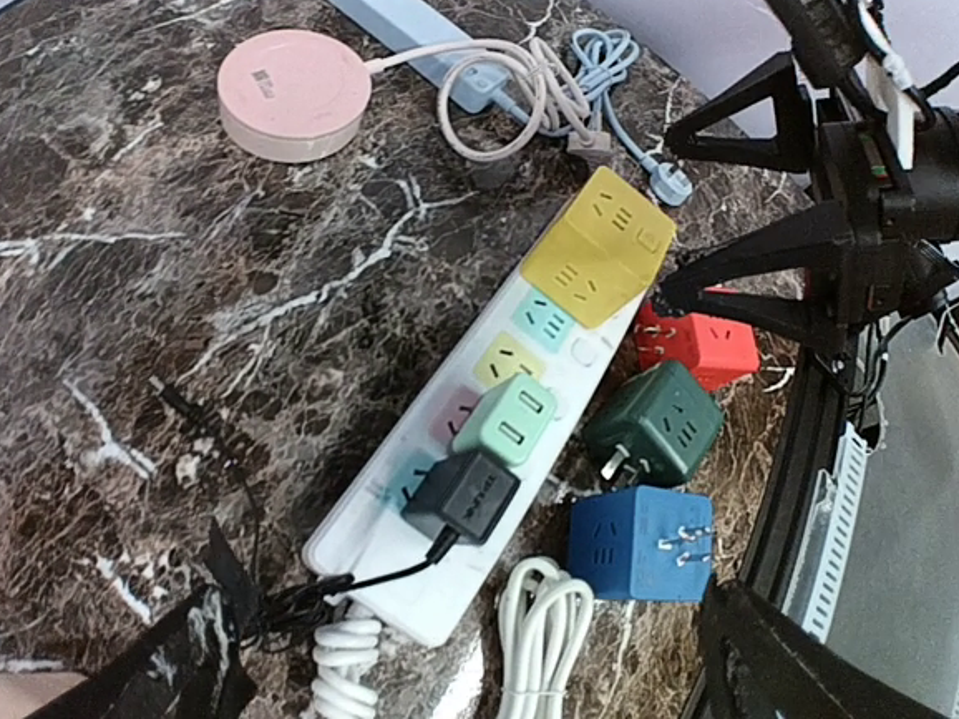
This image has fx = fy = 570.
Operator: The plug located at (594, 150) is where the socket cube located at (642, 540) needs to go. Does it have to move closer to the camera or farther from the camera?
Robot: Farther
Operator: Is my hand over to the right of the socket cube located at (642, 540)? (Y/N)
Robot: N
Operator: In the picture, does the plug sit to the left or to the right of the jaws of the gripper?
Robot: Right
